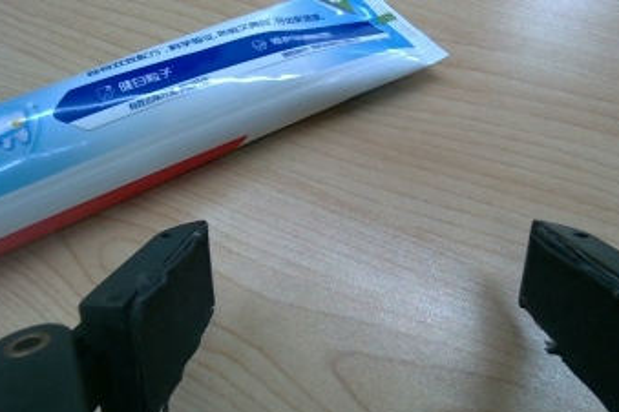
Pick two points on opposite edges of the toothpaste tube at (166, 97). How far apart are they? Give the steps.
Real size ≈ 3.8 cm
Edge pixels: (146, 50), (197, 167)
Size in pixels = √((197 - 146)² + (167 - 50)²) = 128 px
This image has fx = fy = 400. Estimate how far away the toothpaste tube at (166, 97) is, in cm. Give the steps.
Distance from the camera = focal length · real size / size in pixels = 400 · 3.8 / 128 = 11.9 cm
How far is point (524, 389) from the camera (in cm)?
10.1
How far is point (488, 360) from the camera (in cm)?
10.4
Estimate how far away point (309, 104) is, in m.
0.13
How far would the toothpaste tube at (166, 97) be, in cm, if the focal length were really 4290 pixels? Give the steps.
Distance from the camera = focal length · real size / size in pixels = 4290 · 3.8 / 128 = 127.4 cm
